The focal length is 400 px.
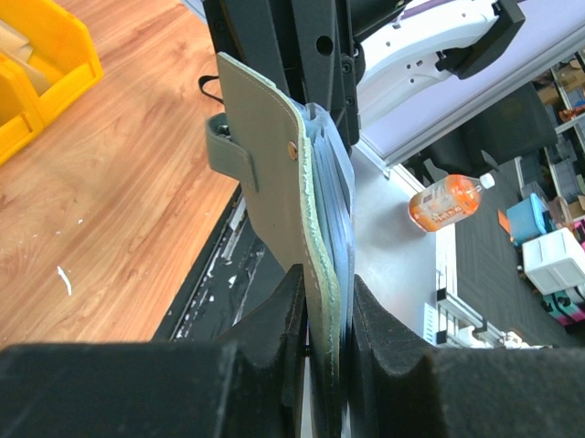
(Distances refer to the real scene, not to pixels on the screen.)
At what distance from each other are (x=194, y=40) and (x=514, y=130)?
2.333 meters

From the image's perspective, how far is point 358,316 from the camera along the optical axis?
95 millimetres

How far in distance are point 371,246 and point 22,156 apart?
59.0 cm

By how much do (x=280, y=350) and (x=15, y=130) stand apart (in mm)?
470

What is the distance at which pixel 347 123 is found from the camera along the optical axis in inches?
8.69

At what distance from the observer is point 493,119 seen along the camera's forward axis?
2.527m

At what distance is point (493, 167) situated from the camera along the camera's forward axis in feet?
7.352

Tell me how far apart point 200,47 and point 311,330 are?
733mm

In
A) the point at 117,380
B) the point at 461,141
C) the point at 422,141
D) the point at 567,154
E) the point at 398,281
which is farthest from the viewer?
the point at 567,154

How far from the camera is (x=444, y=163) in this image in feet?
7.771

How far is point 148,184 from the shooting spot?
0.549 metres

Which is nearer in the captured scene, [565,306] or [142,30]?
[142,30]

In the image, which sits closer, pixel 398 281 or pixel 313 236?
pixel 313 236

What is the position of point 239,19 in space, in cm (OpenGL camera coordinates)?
(-2.3, 8.7, -17.5)

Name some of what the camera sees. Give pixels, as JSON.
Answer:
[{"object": "card holder", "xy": [276, 182]}]

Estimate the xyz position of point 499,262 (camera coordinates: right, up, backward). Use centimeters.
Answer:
(189.3, -39.6, -343.2)

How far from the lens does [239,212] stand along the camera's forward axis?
2.057 feet

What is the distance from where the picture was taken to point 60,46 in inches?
20.15
